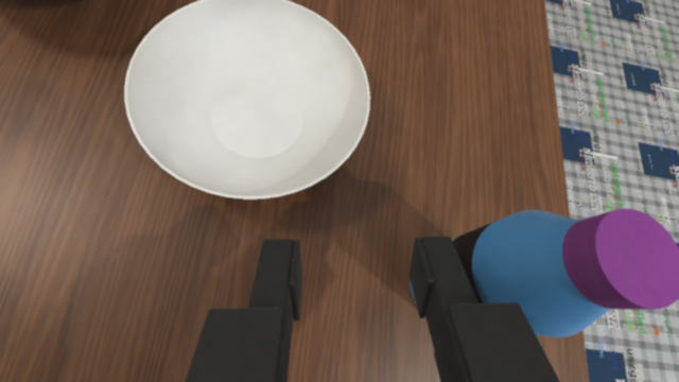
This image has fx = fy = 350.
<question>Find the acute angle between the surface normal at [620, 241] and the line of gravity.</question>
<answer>0°</answer>
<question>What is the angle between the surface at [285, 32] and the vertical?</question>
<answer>46°</answer>
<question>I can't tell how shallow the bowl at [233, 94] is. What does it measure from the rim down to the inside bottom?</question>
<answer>35mm</answer>
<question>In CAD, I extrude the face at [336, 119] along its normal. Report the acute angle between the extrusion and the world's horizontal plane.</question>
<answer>52°</answer>
